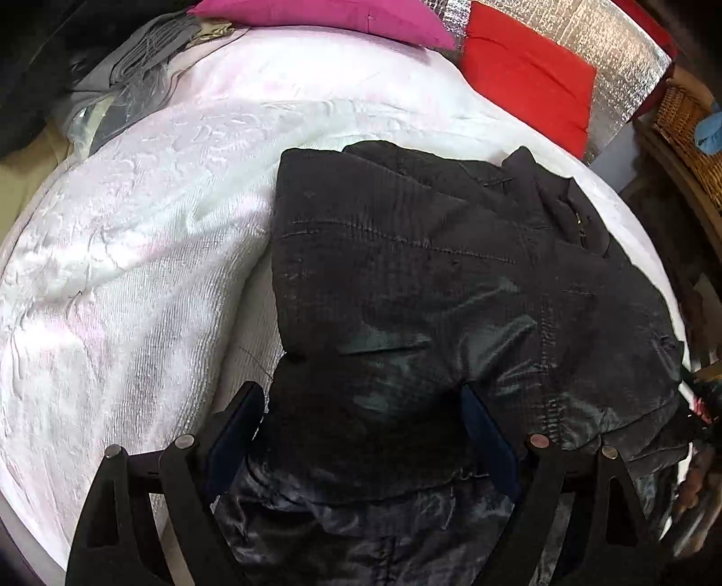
**From where this photo was taken, how far away is the point at (x=185, y=418) in centimeters? A rough figure will do. Spell it out.**
Ten centimetres.

**What's the camera's distance to the point at (x=206, y=230) in centimeters? A rough figure will do. Spell it out.**
Fifteen centimetres.

**Which sits further from the lens, the point at (x=229, y=157) or the point at (x=360, y=367)?**
The point at (x=229, y=157).

**Check whether the point at (x=397, y=140) lies at a greater depth than the point at (x=369, y=392). Reply YES or NO.**
YES.

